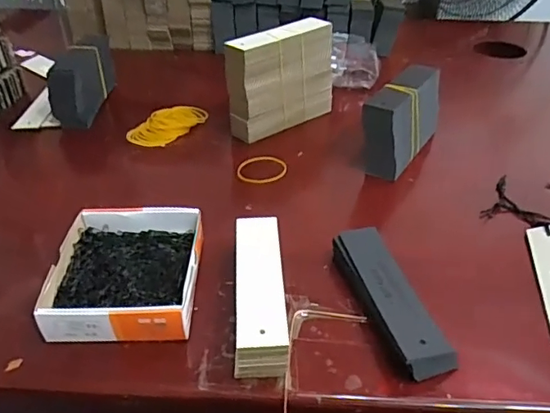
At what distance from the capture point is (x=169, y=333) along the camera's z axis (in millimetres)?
340

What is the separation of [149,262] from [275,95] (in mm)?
249

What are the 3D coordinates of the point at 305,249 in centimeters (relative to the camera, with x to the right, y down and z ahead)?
(2.5, 3.6, 42.6)

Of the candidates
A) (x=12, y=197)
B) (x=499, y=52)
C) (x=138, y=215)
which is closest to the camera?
(x=138, y=215)

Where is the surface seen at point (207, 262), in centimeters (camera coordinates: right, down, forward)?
(-5.5, 4.6, 42.1)

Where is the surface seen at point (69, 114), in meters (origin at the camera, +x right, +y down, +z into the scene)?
(-0.227, -0.102, 0.571)

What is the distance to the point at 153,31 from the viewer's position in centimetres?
77.4

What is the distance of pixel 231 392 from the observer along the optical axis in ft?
1.057

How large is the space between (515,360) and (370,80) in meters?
0.412

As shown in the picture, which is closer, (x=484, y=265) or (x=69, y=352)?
(x=69, y=352)

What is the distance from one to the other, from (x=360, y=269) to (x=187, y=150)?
0.881 ft

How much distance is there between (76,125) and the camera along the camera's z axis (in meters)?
0.575

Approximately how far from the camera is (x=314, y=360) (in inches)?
13.37

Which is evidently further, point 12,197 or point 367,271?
point 12,197

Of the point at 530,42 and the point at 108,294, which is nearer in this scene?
the point at 108,294

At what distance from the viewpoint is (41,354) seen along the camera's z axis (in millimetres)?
343

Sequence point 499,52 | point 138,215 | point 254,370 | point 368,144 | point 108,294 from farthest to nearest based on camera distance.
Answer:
point 499,52
point 368,144
point 138,215
point 108,294
point 254,370

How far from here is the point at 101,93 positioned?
2.074 ft

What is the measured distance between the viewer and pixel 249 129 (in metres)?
0.557

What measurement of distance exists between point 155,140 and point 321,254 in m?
0.253

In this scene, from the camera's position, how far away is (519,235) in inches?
17.54

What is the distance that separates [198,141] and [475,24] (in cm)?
91.4

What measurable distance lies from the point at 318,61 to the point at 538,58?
0.864 m
